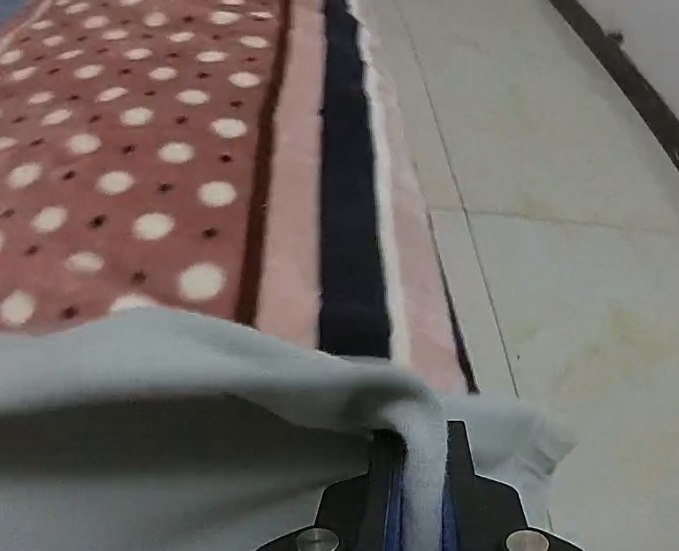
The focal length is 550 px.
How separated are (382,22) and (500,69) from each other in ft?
1.361

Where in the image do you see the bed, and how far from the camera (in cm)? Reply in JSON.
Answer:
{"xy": [113, 121], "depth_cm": 32.0}

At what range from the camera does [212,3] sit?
441mm

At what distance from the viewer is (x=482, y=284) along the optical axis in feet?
3.242

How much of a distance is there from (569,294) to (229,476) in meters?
0.990

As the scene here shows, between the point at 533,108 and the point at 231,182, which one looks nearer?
the point at 231,182

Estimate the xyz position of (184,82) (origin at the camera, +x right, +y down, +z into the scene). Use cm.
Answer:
(-11.2, -13.5, 35.8)

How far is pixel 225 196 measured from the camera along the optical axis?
0.293 m

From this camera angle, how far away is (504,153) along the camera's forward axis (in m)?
1.277

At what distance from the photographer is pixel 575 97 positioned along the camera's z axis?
1557 millimetres

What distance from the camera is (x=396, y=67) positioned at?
1.455 metres

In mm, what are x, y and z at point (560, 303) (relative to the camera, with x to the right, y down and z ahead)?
(424, 53, 988)

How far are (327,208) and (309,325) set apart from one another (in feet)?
0.266

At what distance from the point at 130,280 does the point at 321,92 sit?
20.4 centimetres

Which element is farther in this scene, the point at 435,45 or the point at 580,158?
the point at 435,45

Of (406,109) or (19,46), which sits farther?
(406,109)

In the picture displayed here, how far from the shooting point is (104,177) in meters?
0.288

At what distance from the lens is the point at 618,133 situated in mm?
1471
